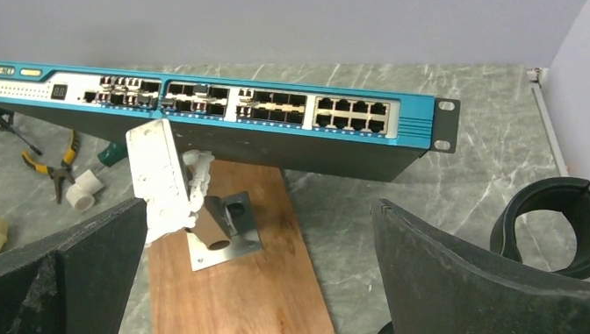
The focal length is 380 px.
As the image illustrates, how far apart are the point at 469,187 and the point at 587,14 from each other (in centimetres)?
31.2

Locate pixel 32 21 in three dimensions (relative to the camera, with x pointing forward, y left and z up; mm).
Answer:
(741, 545, 302)

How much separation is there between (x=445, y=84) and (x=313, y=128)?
460mm

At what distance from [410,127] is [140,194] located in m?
0.217

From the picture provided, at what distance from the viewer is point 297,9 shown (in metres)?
0.651

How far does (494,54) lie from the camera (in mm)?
681

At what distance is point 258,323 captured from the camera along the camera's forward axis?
47.4cm

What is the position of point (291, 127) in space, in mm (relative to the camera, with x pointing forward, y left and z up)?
(315, 4, 33)

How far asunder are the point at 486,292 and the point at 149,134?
29.8 cm

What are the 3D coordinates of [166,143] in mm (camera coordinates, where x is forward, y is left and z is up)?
(312, 108, 20)

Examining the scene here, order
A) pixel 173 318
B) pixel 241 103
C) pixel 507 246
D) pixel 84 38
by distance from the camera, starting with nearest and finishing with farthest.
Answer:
1. pixel 507 246
2. pixel 241 103
3. pixel 173 318
4. pixel 84 38

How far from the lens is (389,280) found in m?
0.129

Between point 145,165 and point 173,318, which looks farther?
point 173,318

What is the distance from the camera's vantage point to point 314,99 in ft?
1.037

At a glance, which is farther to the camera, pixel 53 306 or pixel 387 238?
pixel 387 238

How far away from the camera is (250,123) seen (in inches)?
12.61

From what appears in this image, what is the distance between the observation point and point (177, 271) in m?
0.521

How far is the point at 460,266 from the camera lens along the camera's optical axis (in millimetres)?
82

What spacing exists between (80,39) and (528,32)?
33.36 inches

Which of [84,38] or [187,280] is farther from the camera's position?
[84,38]

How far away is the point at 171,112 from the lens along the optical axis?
1.089 ft

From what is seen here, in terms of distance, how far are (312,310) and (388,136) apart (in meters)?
0.272

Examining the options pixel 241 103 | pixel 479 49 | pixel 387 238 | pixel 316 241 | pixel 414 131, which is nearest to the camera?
pixel 387 238
